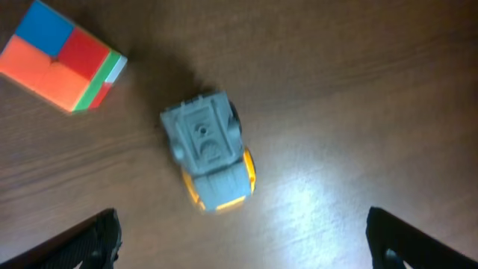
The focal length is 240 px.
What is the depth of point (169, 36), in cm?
21.1
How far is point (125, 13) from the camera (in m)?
0.201
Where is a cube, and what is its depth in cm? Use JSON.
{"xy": [57, 60], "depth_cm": 15.4}
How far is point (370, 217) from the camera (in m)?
0.088
